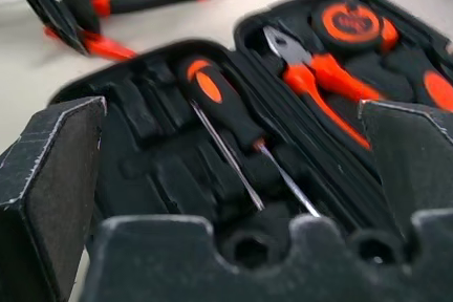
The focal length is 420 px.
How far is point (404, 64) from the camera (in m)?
0.301
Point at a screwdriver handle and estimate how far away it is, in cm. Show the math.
Position in the image: (209, 87)
Opposite edges: (206, 114), (237, 92)
Span in the image = √((237 - 206)² + (114 - 92)²) = 38 px
Actual span ≈ 2.7 cm
Distance = focal length · actual span / span in the image = 420 · 2.7 / 38 = 29.8 cm
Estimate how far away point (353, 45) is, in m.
0.315
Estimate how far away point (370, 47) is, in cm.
31.5
